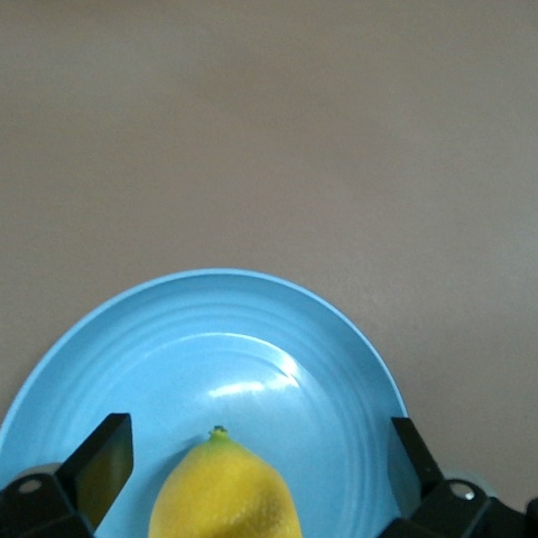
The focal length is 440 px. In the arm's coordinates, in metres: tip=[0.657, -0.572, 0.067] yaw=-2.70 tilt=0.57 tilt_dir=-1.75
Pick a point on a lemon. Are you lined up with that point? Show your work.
Lemon: at (223, 492)
Spot straight below the gripper: (241, 438)
Offset right in the image: about -0.012 m
Offset up in the image: about -0.019 m
Image right, in the arm's axes = (cos(yaw), sin(yaw)) = (cos(-2.70), sin(-2.70)) = (-0.904, -0.427)
Image up, in the arm's axes = (-sin(yaw), cos(yaw)) = (0.427, -0.904)
Move = offset right * image right + offset up * image up = -0.012 * (-0.904, -0.427) + (-0.019) * (0.427, -0.904) = (0.003, 0.022) m
Target = tip + move = (0.657, -0.572) + (0.003, 0.022) = (0.660, -0.550) m
Distance to move = sqrt(0.003^2 + 0.022^2) = 0.022 m
Lined up (within 0.02 m)? 0.022 >= 0.02, so no
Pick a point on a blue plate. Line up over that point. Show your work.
Blue plate: at (238, 350)
Spot straight below the gripper: (241, 438)
Offset right in the image: about 0.003 m
Offset up in the image: about 0.045 m
Image right, in the arm's axes = (cos(yaw), sin(yaw)) = (cos(-2.70), sin(-2.70)) = (-0.904, -0.427)
Image up, in the arm's axes = (-sin(yaw), cos(yaw)) = (0.427, -0.904)
Move = offset right * image right + offset up * image up = 0.003 * (-0.904, -0.427) + 0.045 * (0.427, -0.904) = (0.017, -0.042) m
Target = tip + move = (0.657, -0.572) + (0.017, -0.042) = (0.674, -0.614) m
Distance to move = sqrt(0.017^2 + (-0.042)^2) = 0.045 m
Lined up to begin with (within 0.02 m)? 0.045 >= 0.02, so no
